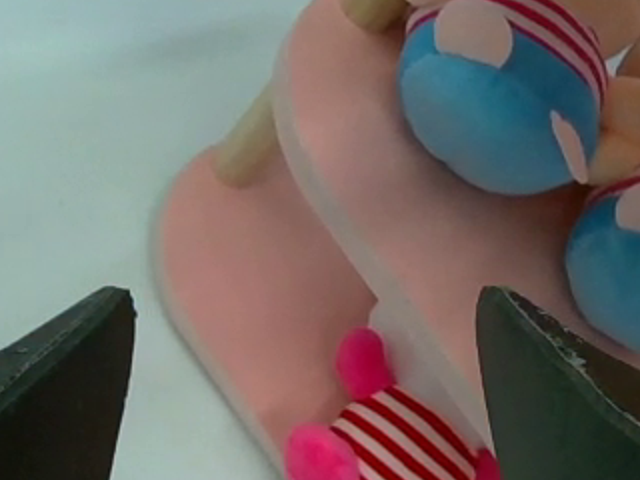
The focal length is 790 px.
For this image, determine the depth of the shelf near x=237, y=255. Measure in cm. Round it. Answer in JSON.

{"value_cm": 48}

Tell me the distance from the viewpoint to the surface at x=373, y=117. Measure in cm. Round it. Answer in JSON.

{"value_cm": 35}

the surface at x=435, y=339 vs the surface at x=167, y=397, which is further away
Answer in JSON.

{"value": "surface at x=167, y=397"}

how far is it the shelf near x=237, y=255 to the striped doll near x=409, y=459
Measure in cm. Round it. Answer in JSON.

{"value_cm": 16}

Which one is closer to the lens, the striped doll near x=409, y=459 or the surface at x=313, y=73, in this image? Answer in JSON.

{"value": "surface at x=313, y=73"}

the depth at the surface at x=237, y=183 (cm)? Round it. Answer in JSON.

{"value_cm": 49}

Determine the additional camera distance of the surface at x=107, y=55 over the surface at x=123, y=463. Measure in cm. Round it. Answer in JSON.

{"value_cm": 10}

What's the spatial distance between the surface at x=313, y=73 and the surface at x=237, y=183 (cm)? Round it. Answer in JSON.

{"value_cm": 17}

